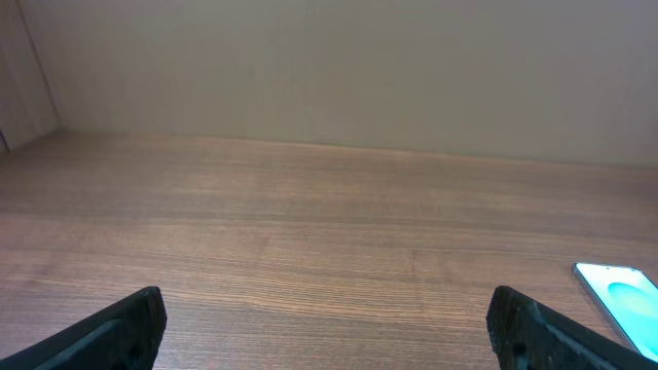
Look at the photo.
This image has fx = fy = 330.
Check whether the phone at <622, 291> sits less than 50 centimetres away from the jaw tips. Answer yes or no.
yes
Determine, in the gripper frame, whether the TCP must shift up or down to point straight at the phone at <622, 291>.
down
